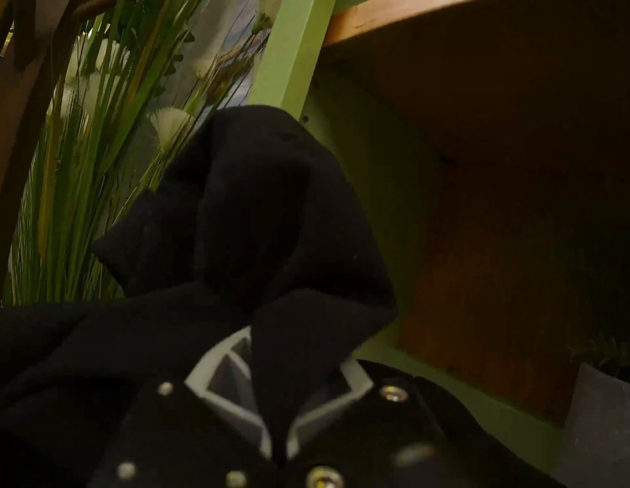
For the spot at pixel 488,171 versus the spot at pixel 498,371, the deeper object is the spot at pixel 488,171.
Measured point to point, the spot at pixel 395,142 and the spot at pixel 462,79 are 4.5 in apart.
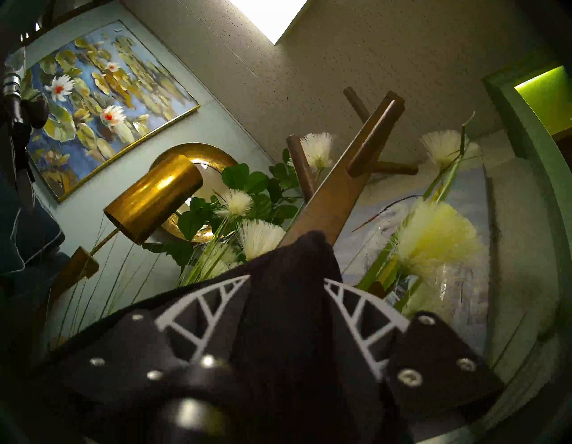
For the spot at pixel 107,73 versus the stand @ 339,192, the deeper object is the spot at pixel 107,73.
Measured point to point, the spot at pixel 436,259 and the spot at pixel 81,135 are 71.1 in apart.
